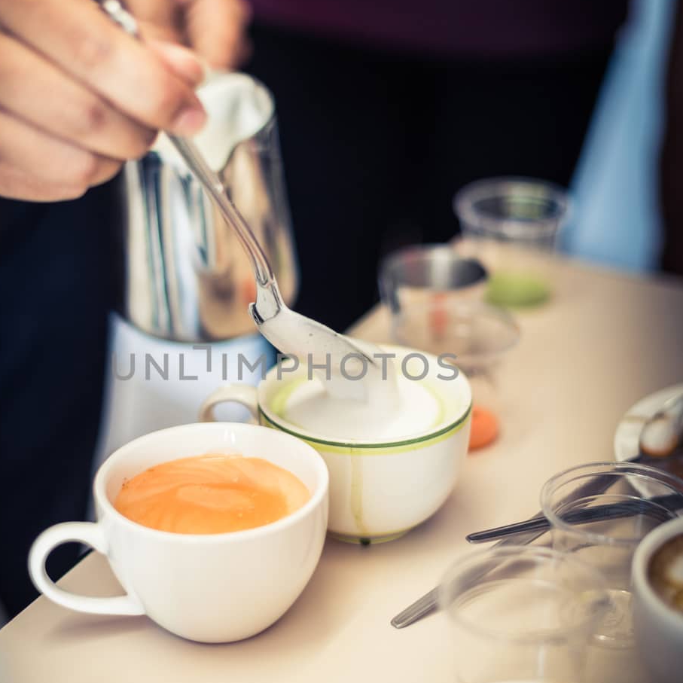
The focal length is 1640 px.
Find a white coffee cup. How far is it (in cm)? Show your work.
Position in the image: (198, 562)
Opposite edges: (29, 571), (325, 519)
Apparent size = sqrt((325 - 29)^2 + (571 - 519)^2) = 301 px
Actual size ≈ 10.7 cm
Depth = focal length * actual size / apparent size = 1640 * 10.7 / 301 = 58.3 cm
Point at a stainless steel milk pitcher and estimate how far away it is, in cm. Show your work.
Position in the image: (196, 233)
Opposite edges: (175, 339), (247, 77)
Apparent size = sqrt((247 - 175)^2 + (339 - 77)^2) = 272 px
Actual size ≈ 12.4 cm
Depth = focal length * actual size / apparent size = 1640 * 12.4 / 272 = 74.8 cm
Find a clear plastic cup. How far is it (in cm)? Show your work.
Position in the image: (520, 615)
Opposite edges: (446, 614), (608, 614)
Apparent size = 608 - 446 = 162 px
Actual size ≈ 5.8 cm
Depth = focal length * actual size / apparent size = 1640 * 5.8 / 162 = 58.7 cm
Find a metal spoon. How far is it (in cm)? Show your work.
Position in the image: (268, 303)
Opposite edges: (102, 7), (358, 400)
Apparent size = sqrt((358 - 102)^2 + (400 - 7)^2) = 469 px
Actual size ≈ 18.8 cm
Depth = focal length * actual size / apparent size = 1640 * 18.8 / 469 = 65.7 cm
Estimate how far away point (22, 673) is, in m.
0.594
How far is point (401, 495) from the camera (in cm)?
63.0
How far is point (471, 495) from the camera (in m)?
0.691
